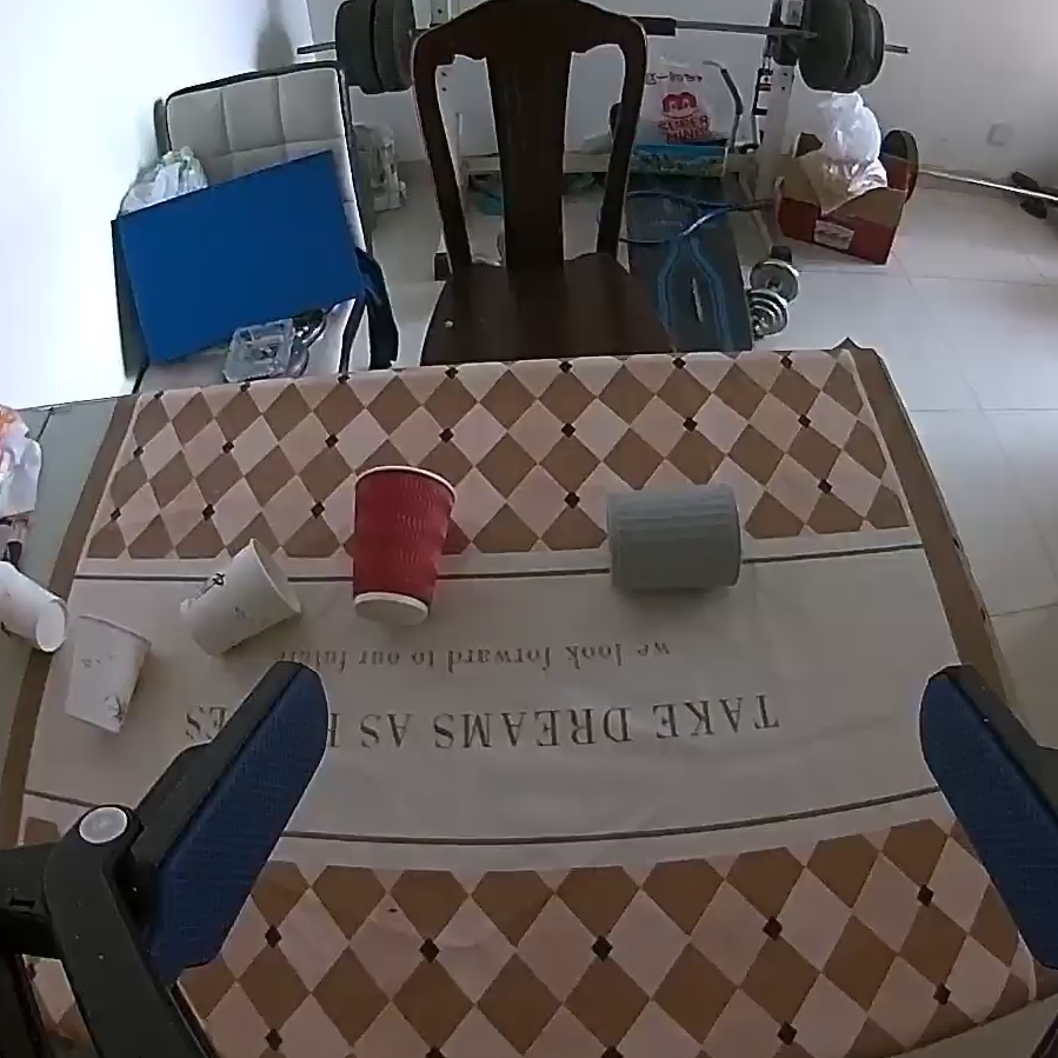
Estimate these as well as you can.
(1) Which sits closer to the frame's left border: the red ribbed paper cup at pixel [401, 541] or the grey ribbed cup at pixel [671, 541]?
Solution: the red ribbed paper cup
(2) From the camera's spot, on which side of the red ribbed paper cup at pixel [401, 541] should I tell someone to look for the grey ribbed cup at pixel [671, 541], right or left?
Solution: right
